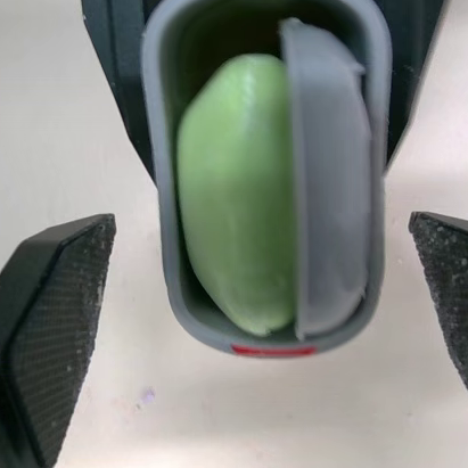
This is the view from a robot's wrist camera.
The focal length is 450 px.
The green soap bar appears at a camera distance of 63 millimeters.
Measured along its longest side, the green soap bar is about 44 millimeters.
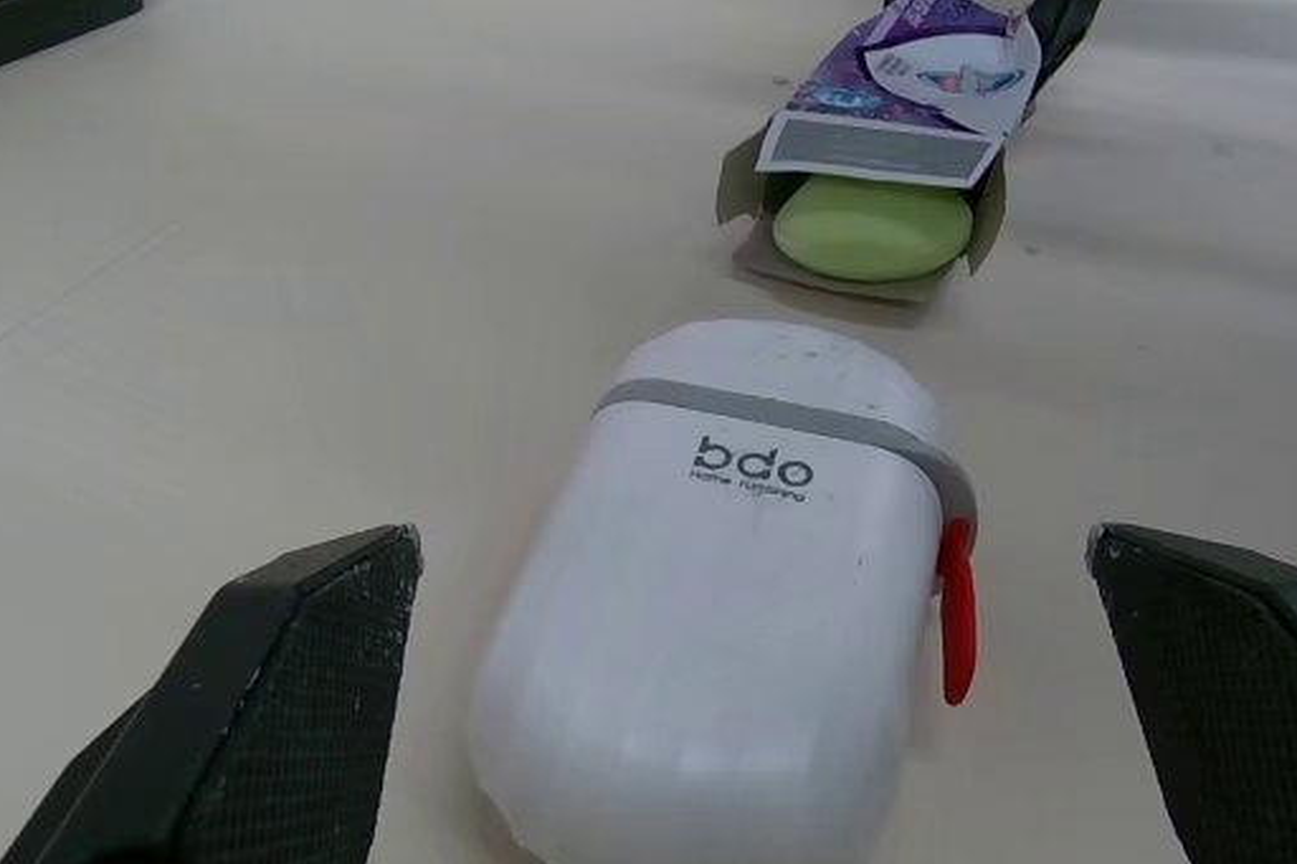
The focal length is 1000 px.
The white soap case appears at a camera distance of 126 millimeters.
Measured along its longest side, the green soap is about 49 millimeters.
